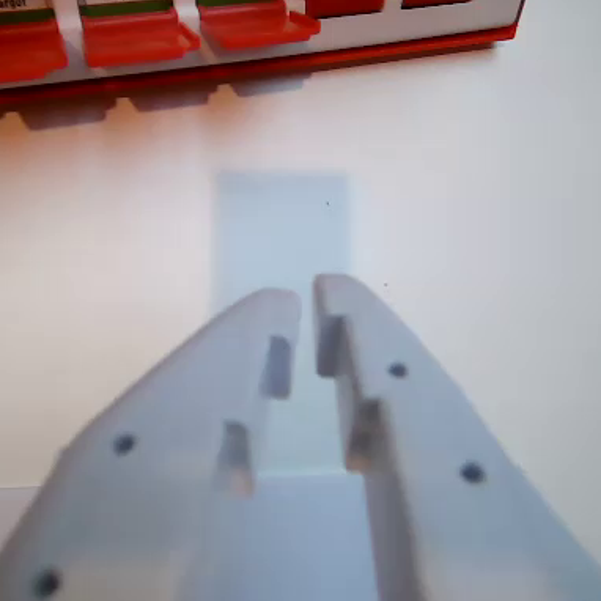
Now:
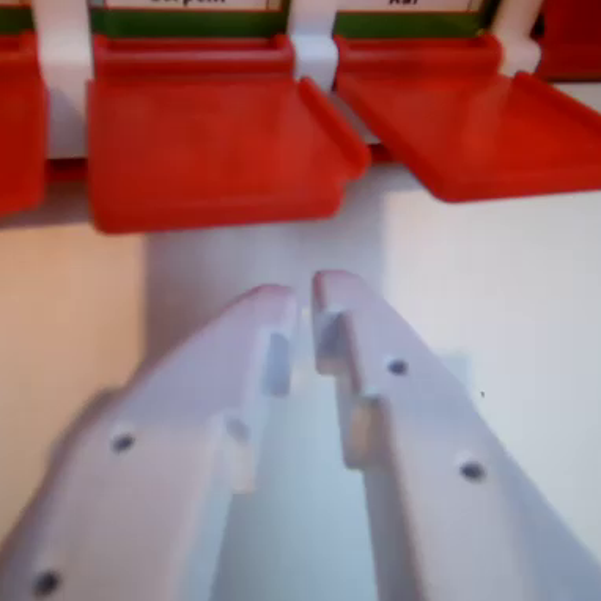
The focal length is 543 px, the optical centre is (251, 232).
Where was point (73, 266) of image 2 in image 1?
[84, 146]
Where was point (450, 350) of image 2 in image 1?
[302, 177]
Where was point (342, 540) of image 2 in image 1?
[250, 282]
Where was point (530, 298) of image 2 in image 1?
[347, 146]
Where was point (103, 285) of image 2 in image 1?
[101, 155]
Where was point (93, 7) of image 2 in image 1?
[80, 5]
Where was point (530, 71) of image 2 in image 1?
[302, 12]
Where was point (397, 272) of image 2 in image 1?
[265, 138]
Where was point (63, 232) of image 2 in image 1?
[77, 129]
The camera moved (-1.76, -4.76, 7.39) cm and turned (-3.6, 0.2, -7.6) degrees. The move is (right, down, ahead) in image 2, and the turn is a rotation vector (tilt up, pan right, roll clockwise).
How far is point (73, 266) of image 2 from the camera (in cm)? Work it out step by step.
Match in image 1: (84, 146)
Lens distortion: small
Without the rotation = (84, 146) rotated by (3.6, -0.2, 7.6) degrees = (95, 89)
Disparity in y = 89 - 266 = -177 px
Pixels from centre = 89 - 232 = -143 px
Depth = (focal length × move down - pixels from centre × move ahead) / disparity = (543 × (-4.76) - (-143) × 7.39) / (-177) = (-2584.68 - (-1056.77)) / (-177) = -1527.91 / (-177) = 8.6 cm
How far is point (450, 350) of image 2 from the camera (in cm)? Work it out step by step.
Match in image 1: (302, 177)
Lens distortion: small
Without the rotation = (302, 177) rotated by (3.6, -0.2, 7.6) degrees = (310, 150)
Disparity in y = 150 - 350 = -200 px
Pixels from centre = 150 - 232 = -82 px
Depth = (focal length × move down - pixels from centre × move ahead) / disparity = (543 × (-4.76) - (-82) × 7.39) / (-200) = (-2584.68 - (-605.98)) / (-200) = -1978.7 / (-200) = 9.9 cm
